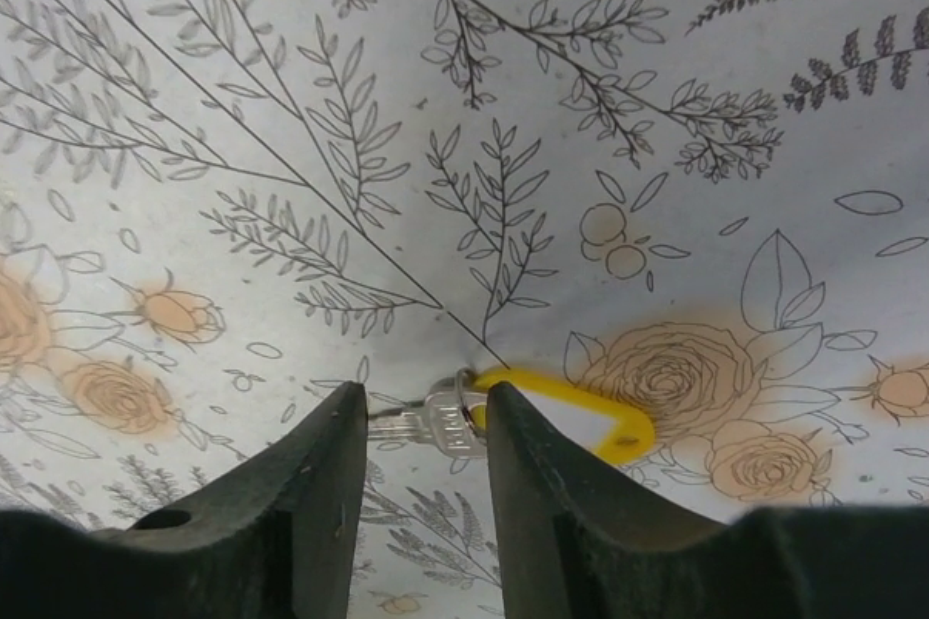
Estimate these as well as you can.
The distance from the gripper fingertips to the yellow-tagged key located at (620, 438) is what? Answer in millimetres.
55 mm
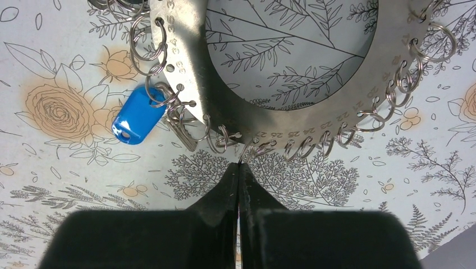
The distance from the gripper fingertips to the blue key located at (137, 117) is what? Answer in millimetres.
70 mm
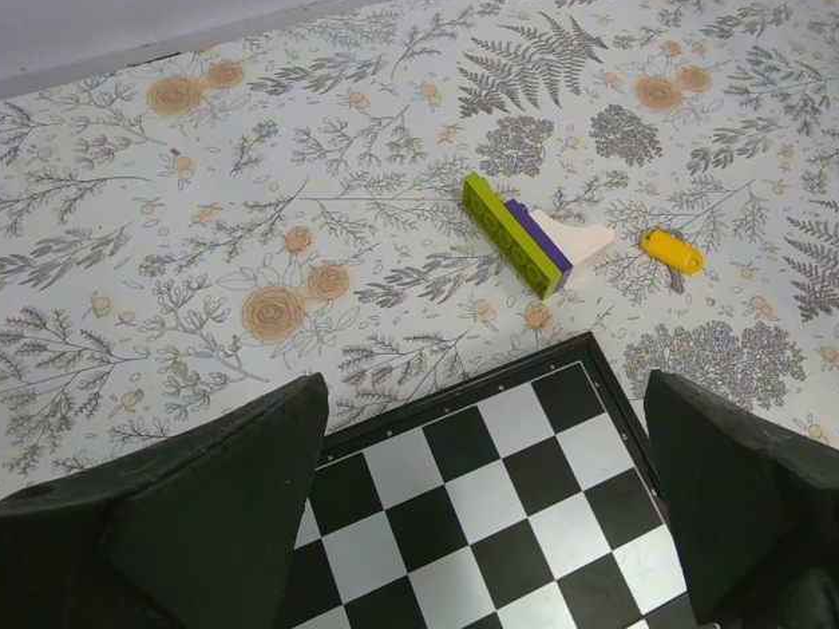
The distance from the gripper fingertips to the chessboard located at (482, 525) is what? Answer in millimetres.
194 mm
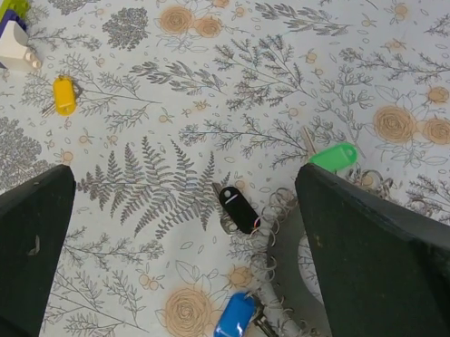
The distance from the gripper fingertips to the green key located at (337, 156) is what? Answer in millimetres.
270 mm
